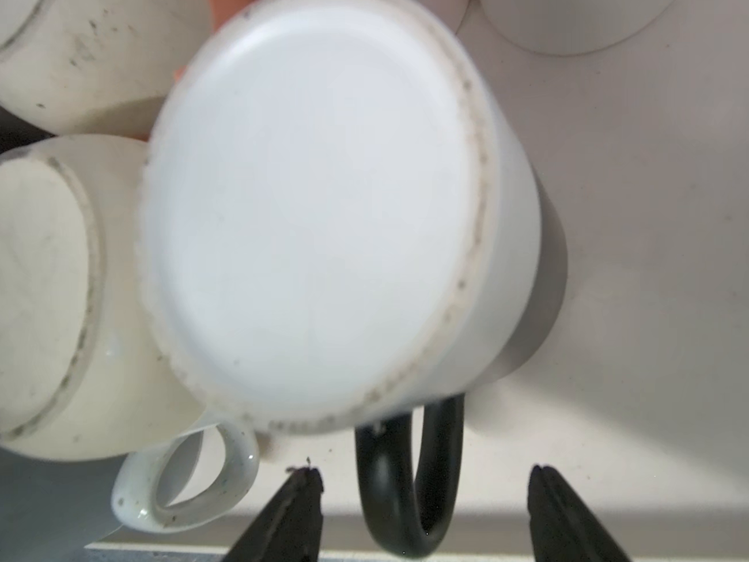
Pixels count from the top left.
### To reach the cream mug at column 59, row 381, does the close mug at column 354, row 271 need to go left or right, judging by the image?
left

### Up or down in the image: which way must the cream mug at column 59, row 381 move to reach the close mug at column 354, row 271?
up

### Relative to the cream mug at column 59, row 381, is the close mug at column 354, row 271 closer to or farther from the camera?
closer

